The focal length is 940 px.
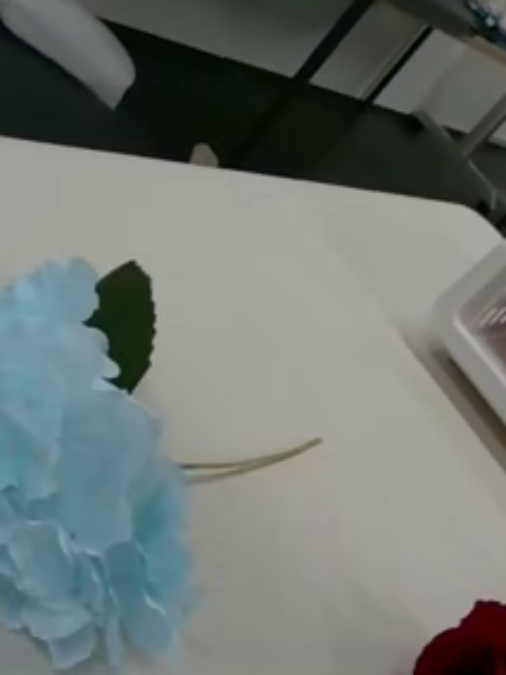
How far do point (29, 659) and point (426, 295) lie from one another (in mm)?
574

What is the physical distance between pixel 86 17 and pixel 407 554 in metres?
2.107

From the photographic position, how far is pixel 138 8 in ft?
8.686

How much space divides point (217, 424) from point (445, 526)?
0.182 m

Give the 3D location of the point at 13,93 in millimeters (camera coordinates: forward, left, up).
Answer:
(2133, 529, 541)

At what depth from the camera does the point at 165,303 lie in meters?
0.585

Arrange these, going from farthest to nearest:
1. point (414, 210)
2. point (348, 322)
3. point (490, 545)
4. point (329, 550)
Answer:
point (414, 210) > point (348, 322) > point (490, 545) > point (329, 550)

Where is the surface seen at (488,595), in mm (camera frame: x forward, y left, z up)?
(580, -150, -165)

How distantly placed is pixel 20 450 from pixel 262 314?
31.9cm

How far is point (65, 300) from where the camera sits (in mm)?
393

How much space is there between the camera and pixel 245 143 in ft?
6.915

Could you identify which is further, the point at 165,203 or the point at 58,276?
the point at 165,203

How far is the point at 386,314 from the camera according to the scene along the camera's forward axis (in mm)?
774

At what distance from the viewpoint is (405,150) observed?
3622 mm

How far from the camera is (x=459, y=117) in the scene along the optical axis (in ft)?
13.329

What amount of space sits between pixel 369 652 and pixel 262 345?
0.219 metres

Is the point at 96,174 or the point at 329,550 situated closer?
the point at 329,550

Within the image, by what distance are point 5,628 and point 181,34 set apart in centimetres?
264.8

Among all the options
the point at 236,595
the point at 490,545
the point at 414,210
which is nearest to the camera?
the point at 236,595

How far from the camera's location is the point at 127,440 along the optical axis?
13.63 inches

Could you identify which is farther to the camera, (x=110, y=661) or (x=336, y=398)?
(x=336, y=398)

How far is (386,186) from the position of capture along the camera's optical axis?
3214 millimetres

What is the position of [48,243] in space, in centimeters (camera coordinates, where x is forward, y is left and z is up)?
(55.5, 11.8, 5.4)
